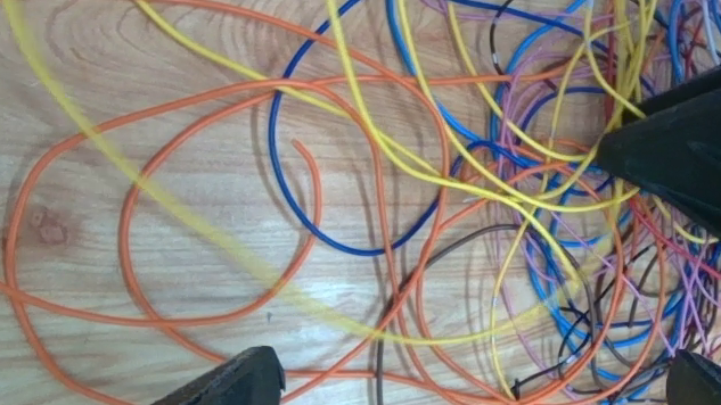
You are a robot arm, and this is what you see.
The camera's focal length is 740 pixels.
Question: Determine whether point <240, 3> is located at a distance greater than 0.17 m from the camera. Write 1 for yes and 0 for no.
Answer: 1

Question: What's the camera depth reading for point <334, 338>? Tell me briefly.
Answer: Approximately 0.23 m.

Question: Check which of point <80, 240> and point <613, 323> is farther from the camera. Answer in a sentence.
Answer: My answer is point <613, 323>.

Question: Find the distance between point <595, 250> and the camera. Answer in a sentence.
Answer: The camera is 0.27 m from point <595, 250>.

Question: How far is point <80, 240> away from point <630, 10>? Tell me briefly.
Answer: Roughly 0.21 m.

